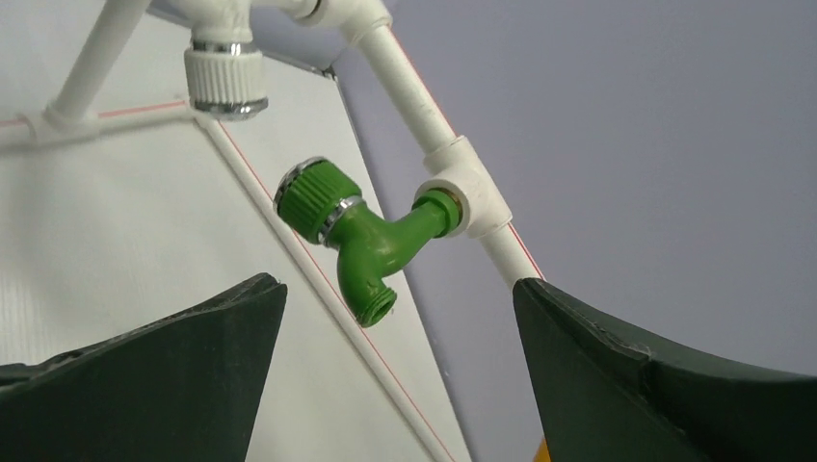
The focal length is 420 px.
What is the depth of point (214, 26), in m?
0.18
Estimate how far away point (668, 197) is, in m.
0.54
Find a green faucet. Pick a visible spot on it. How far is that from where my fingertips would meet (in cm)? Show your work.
Where the fingertips would meet: pixel (398, 280), depth ≈ 14.9 cm
Green faucet: pixel (322, 207), depth ≈ 19.0 cm
Forward = object depth - fingertip depth = 19.0 - 14.9 = 4.1 cm
Right of the fingertips ≈ -3.5 cm
Down from the fingertips ≈ -2.8 cm
Distance = √(forward² + right² + down²) = √(4.1² + (-3.5)² + (-2.8)²) = 6.1 cm
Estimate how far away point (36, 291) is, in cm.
38.5
